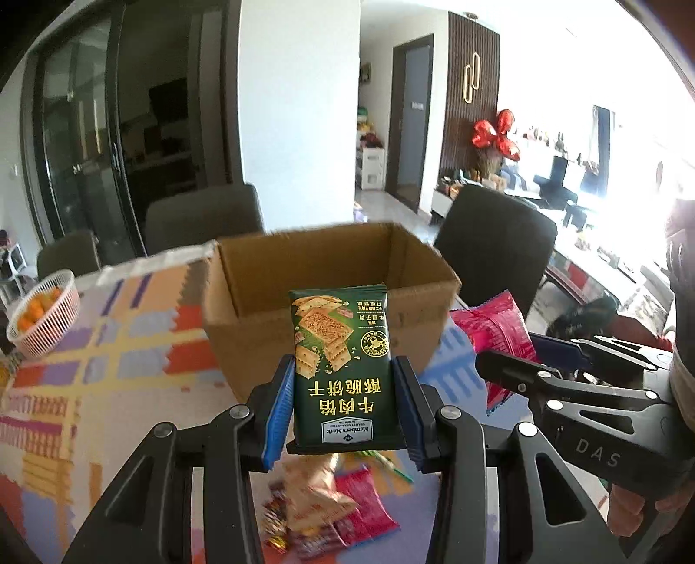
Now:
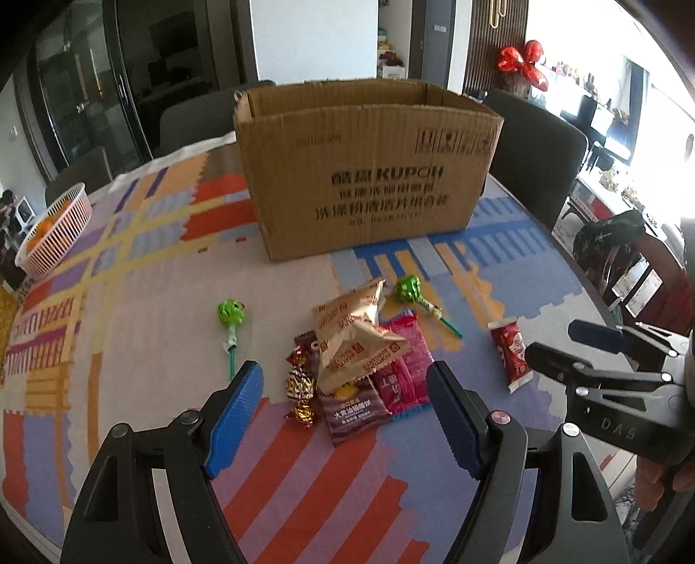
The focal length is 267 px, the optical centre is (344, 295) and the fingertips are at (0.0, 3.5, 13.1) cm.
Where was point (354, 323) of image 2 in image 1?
[312, 491]
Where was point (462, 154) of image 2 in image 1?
[418, 324]
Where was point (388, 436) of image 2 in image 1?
[346, 559]
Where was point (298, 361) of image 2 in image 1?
[271, 506]
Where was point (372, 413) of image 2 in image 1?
[332, 546]
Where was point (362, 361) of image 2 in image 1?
[321, 513]
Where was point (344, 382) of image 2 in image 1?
[308, 526]
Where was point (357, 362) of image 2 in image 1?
[317, 514]
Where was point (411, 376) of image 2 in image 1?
[363, 519]
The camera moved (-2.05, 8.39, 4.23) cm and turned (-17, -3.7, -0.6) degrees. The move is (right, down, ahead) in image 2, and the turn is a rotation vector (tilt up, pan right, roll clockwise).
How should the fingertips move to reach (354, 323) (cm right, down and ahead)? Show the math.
In image 1: (312, 491)
Lens distortion: too large to triangulate
Depth ≈ 17.2 cm
Right of the camera = (x - centre x) · depth / focal length = (354 - 344) · 17.2 / 267 = 0.6 cm
Down from the camera = (y - centre y) · depth / focal length = (323 - 295) · 17.2 / 267 = 1.8 cm
From the fingertips = (right, down, depth) - fingertips = (0.6, 1.8, 17.2) - (0.0, 3.5, 13.1) = (0.6, -1.7, 4.1) cm
If I closed now, would that point be between the fingertips? no
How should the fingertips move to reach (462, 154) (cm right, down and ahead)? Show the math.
In image 1: (418, 324)
Lens distortion: too large to triangulate
Depth ≈ 20.1 cm
Right of the camera ≈ 10.8 cm
Down from the camera ≈ -12.8 cm
From the fingertips = (right, down, depth) - fingertips = (10.8, -12.8, 20.1) - (0.0, 3.5, 13.1) = (10.8, -16.3, 7.0) cm
If I closed now, would that point be between the fingertips? no
